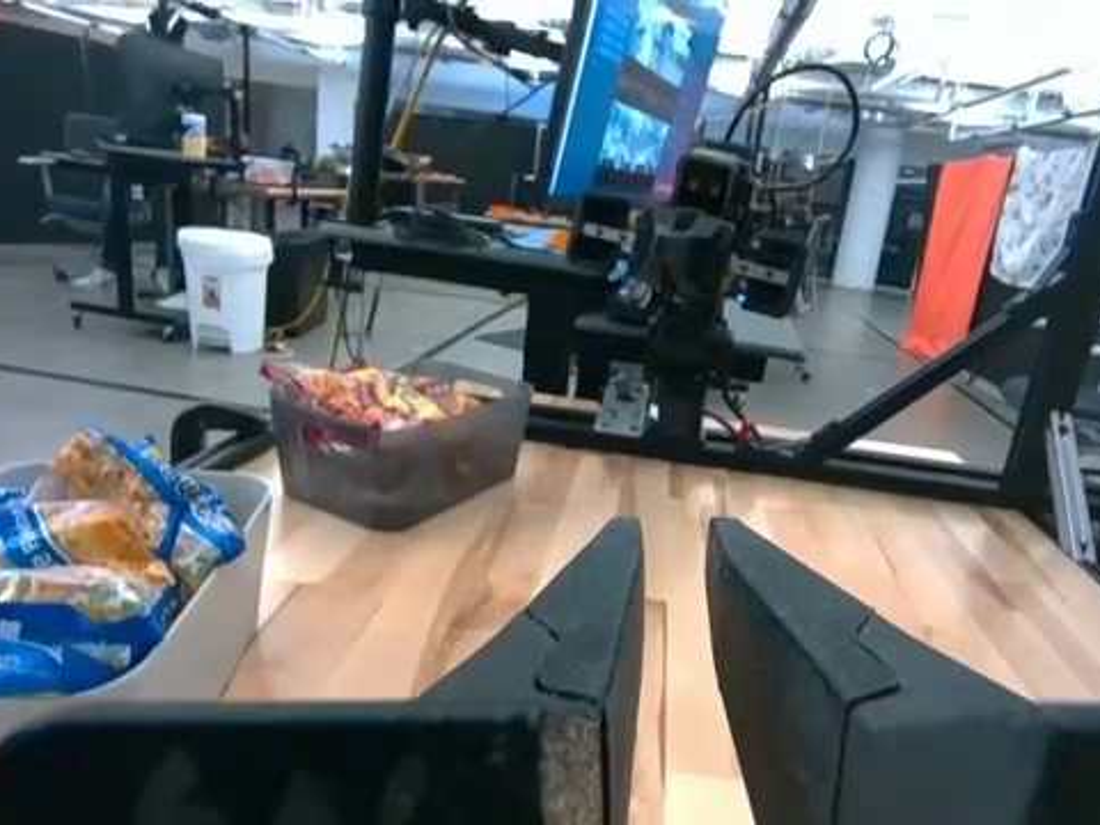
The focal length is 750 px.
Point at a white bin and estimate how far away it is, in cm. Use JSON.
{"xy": [228, 255], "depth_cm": 419.4}
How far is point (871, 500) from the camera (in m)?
0.752
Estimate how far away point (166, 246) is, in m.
4.808
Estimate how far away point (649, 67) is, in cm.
124.3
